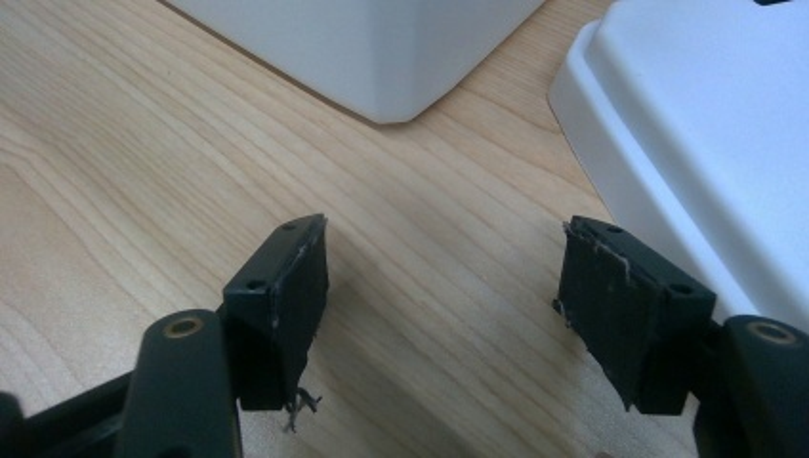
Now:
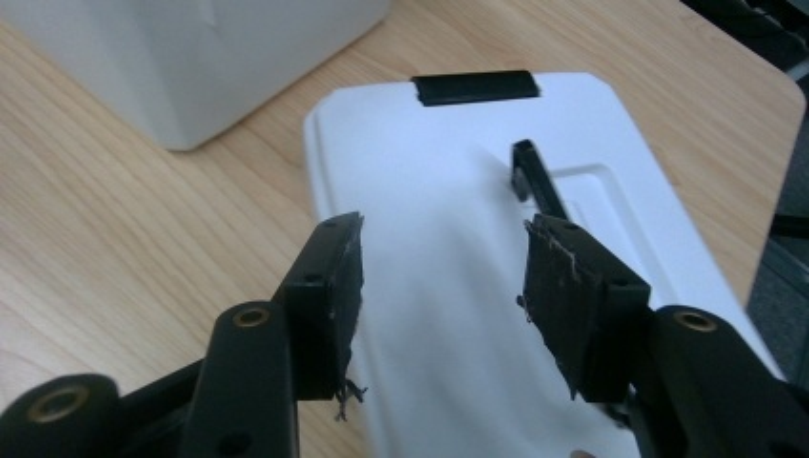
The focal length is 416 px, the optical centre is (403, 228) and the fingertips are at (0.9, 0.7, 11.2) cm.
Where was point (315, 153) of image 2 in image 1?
[601, 90]
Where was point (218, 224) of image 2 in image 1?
[464, 218]
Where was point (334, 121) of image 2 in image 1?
[633, 37]
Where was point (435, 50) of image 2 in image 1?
out of view
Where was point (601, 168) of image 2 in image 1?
out of view
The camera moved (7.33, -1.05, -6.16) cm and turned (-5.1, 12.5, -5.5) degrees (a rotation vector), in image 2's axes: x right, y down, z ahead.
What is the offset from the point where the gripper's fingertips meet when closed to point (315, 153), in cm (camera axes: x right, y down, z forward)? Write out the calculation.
Same point in image 1: (601, 90)
Lens distortion: small
Corrected for the turn = (601, 90) rotated by (5.1, -12.5, 5.5) degrees = (516, 75)
Shift in x = 516 − 315 = 201 px
Pixels from centre = 516 − 403 = 113 px
Depth = (focal length × move right − pixels from centre × move ahead) / shift = (416 × 7.33 − 113 × (-6.16)) / 201 = (3049.28 − (-696.08)) / 201 = 3745.36 / 201 = 18.6 cm
Right of the camera = (x − centre x) × depth / focal length = (315 − 403) × 18.6 / 416 = -3.9 cm
Down from the camera = (y − centre y) × depth / focal length = (153 − 228) × 18.6 / 416 = -3.4 cm
From the fingertips = (right, down, depth) − fingertips = (-3.9, -3.4, 18.6) − (0.9, 0.7, 11.2) = (-4.8, -4.1, 7.4) cm
Is that point where the fingertips would close? no
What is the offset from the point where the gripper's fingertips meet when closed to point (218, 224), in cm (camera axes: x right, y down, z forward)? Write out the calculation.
Same point in image 1: (464, 218)
Lens distortion: small
Corrected for the turn = (464, 218) rotated by (5.1, -12.5, 5.5) degrees = (375, 182)
Shift in x = 375 − 218 = 157 px
Pixels from centre = 375 − 403 = -28 px
Depth = (focal length × move right − pixels from centre × move ahead) / shift = (416 × 7.33 − (-28) × (-6.16)) / 157 = (3049.28 − 172.48) / 157 = 2876.8 / 157 = 18.3 cm
Right of the camera = (x − centre x) × depth / focal length = (218 − 403) × 18.3 / 416 = -8.1 cm
Down from the camera = (y − centre y) × depth / focal length = (224 − 228) × 18.3 / 416 = -0.2 cm
From the fingertips = (right, down, depth) − fingertips = (-8.1, -0.2, 18.3) − (0.9, 0.7, 11.2) = (-9.0, -0.9, 7.1) cm
Is that point where the fingertips would close? no
